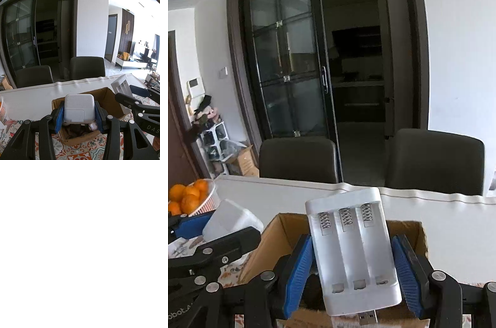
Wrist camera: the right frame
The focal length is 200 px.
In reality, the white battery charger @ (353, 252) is 46 millimetres wide.
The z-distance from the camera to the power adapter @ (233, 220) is 127 millimetres.
